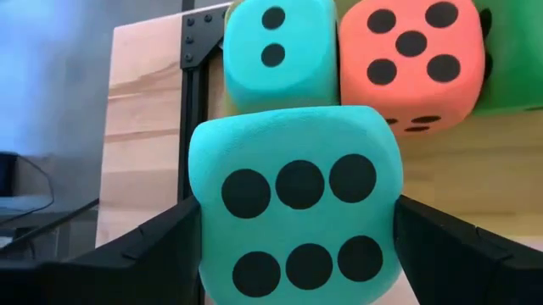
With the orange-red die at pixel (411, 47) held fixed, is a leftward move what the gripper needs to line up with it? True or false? False
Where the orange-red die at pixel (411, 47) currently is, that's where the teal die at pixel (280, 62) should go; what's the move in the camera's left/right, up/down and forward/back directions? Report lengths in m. 0.076 meters to the right, then 0.002 meters up, then 0.022 meters back
